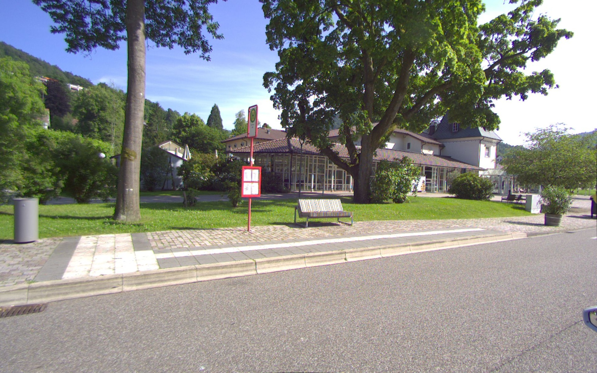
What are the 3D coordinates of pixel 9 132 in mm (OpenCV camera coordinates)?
(-8705, -1610, 9160)

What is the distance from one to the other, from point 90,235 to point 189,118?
243 feet

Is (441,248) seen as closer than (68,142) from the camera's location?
Yes

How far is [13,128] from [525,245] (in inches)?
590

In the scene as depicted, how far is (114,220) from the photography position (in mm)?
7719

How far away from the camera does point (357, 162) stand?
17920mm

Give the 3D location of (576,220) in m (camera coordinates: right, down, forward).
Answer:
(13.80, 1.52, 15.32)

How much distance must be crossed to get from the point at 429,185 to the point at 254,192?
114 feet

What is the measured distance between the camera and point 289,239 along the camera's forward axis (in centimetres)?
691

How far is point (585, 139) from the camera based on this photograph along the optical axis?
78.0 ft

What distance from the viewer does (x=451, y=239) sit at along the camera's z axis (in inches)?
329

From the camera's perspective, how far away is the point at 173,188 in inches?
919

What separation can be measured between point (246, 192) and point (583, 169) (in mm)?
26808

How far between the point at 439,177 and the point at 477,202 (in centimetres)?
2499

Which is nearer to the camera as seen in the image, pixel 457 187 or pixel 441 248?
pixel 441 248

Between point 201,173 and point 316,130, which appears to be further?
point 201,173

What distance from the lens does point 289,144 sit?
26.7 metres

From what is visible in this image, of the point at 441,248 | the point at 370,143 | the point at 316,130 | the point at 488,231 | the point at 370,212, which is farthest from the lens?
the point at 370,143

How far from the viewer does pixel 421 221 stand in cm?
1100

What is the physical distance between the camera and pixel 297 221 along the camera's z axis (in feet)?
31.2

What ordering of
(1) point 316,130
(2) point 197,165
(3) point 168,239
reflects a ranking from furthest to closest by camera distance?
1. (2) point 197,165
2. (1) point 316,130
3. (3) point 168,239

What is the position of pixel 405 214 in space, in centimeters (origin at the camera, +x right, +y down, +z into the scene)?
(448, 103, 1304)

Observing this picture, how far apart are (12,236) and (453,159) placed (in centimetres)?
4715
